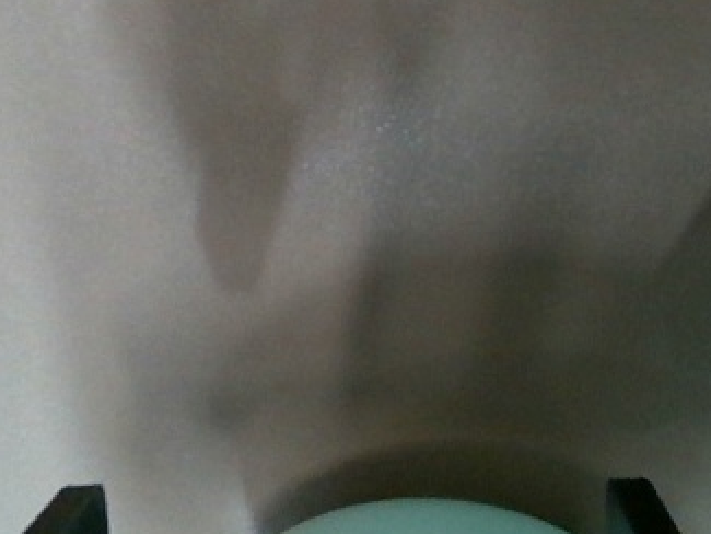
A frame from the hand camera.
Find the distance between point 283,42 and the camera. Answer: 14.1 cm.
Where along the depth axis is point 241,158, counting from the camera? Answer: 15.7 cm.
Depth reading at point 670,182? Answer: 14.6 cm.
How far into the scene is point 298,62, counting from the camera? Answer: 14.3 cm.
Depth of point 491,388 from the viewer? Answer: 18.4 cm.
what depth is point 7,375 at Answer: 20.4 cm.
If I drew a straight line from point 491,388 to point 283,42, how long would it be? Answer: 8.7 cm.
